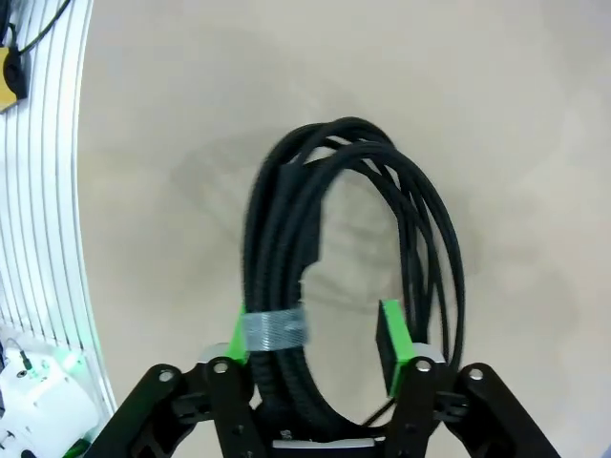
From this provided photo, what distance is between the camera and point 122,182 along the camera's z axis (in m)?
0.201

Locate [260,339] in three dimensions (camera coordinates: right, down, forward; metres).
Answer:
(-0.014, 0.031, 0.100)

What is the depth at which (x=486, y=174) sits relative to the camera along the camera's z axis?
0.605 ft

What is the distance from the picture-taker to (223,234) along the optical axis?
0.206 metres

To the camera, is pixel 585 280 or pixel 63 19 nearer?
pixel 585 280

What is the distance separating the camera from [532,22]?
15.3 cm

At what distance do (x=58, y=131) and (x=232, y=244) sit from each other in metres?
0.326

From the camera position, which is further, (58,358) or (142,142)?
(58,358)

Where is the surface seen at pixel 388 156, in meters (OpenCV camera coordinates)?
(0.037, -0.038, 0.153)

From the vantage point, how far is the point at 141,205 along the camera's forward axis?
20.5 cm

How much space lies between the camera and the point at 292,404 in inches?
3.91

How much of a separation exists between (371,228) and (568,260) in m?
0.150

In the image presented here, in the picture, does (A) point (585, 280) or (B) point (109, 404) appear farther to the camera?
(B) point (109, 404)

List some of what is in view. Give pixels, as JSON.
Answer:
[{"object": "cable coil", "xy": [277, 230]}]

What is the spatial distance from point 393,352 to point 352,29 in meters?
0.165

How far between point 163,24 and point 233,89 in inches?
2.60

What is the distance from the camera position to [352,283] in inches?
8.25

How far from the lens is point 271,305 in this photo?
0.346ft
